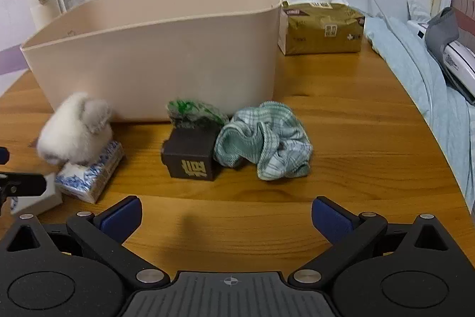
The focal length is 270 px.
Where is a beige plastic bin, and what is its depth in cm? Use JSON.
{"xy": [158, 57], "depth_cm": 21.8}
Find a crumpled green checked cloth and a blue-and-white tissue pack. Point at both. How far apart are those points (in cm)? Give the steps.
Crumpled green checked cloth: pixel (267, 139), depth ≈ 20.6 cm
Blue-and-white tissue pack: pixel (92, 175), depth ≈ 21.2 cm
Offset across the image ≈ 15.4 cm
Depth offset = 21.2 − 20.6 = 0.6 cm
Total distance = √(offset across the image² + depth offset²) = √(15.4² + 0.6²) = 15.4 cm
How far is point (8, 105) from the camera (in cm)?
37.0
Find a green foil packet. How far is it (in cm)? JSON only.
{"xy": [194, 111], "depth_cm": 21.9}
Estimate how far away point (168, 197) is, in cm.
21.9
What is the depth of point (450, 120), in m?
0.377
